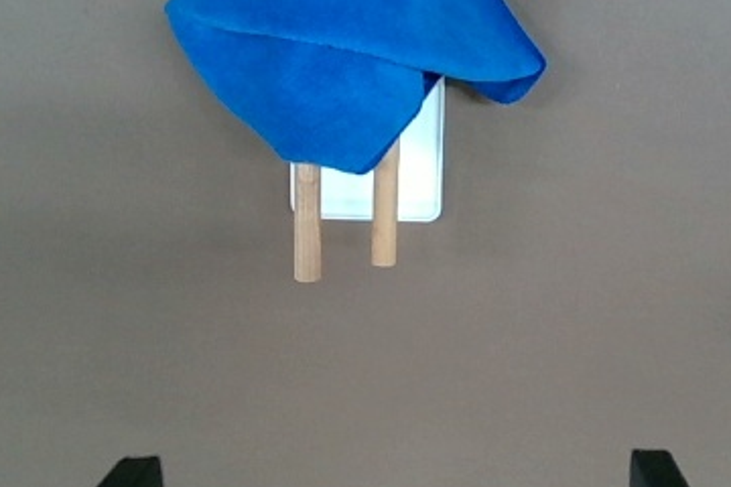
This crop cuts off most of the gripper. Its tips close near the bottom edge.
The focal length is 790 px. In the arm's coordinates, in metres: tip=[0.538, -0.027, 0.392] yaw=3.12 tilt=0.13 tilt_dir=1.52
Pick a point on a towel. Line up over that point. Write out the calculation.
Towel: at (325, 33)
Going straight down, the gripper lands at: (438, 138)
Offset right in the picture ≈ -0.053 m
Offset up in the picture ≈ 0.079 m
Picture right, in the arm's axes = (cos(yaw), sin(yaw)) = (cos(3.12), sin(3.12)) = (-1.000, 0.022)
Picture up, in the arm's axes = (-sin(yaw), cos(yaw)) = (-0.022, -1.000)
Move = offset right × picture right + offset up × picture up = -0.053 × (-1.000, 0.022) + 0.079 × (-0.022, -1.000) = (0.051, -0.080) m
Target = tip + move = (0.538, -0.027) + (0.051, -0.080) = (0.589, -0.107) m
Distance to move = √(0.051² + (-0.080)²) = 0.095 m
Lined up before moving (within 0.02 m)? 0.095 ≥ 0.02, so no
